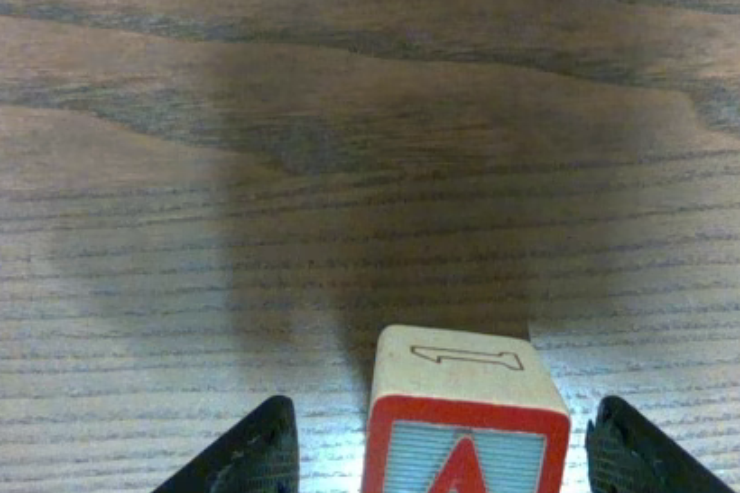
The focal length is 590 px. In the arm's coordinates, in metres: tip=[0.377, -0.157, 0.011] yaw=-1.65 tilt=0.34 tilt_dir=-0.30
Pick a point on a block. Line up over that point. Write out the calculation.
Block: pixel (468, 425)
Going straight down, the gripper lands at: (433, 431)
Gap right in the picture ≈ 0.005 m
Gap up in the picture ≈ 0.006 m
Picture right, in the arm's axes = (cos(yaw), sin(yaw)) = (cos(-1.65), sin(-1.65)) = (-0.079, -0.997)
Picture up, in the arm's axes = (-sin(yaw), cos(yaw)) = (0.997, -0.079)
Move = gap right * picture right + gap up * picture up = 0.005 * (-0.079, -0.997) + 0.006 * (0.997, -0.079) = (0.006, -0.005) m
Goal = tip + move = (0.377, -0.157) + (0.006, -0.005) = (0.383, -0.162) m
Length of the move = sqrt(0.006^2 + (-0.005)^2) = 0.008 m
Lined up before the move (within 0.02 m)? 0.008 < 0.02, so yes
